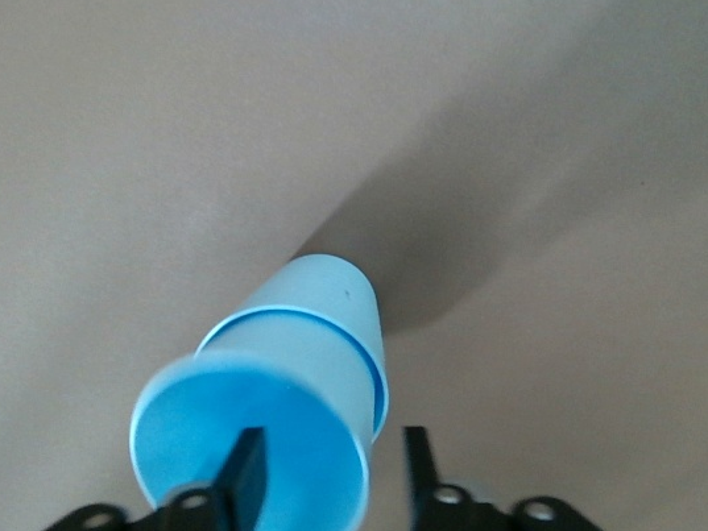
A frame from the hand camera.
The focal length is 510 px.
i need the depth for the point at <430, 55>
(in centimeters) Maybe 22.2 cm.
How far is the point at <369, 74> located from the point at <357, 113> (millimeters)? Straight line: 18 mm.
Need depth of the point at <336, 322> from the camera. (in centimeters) The camera is 17.3 cm from the point at <336, 322>.
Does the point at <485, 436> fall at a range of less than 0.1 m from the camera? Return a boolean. False
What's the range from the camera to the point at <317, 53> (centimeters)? I'd estimate 22.7 cm.
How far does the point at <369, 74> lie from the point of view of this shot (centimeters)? I'd estimate 22.8 cm.
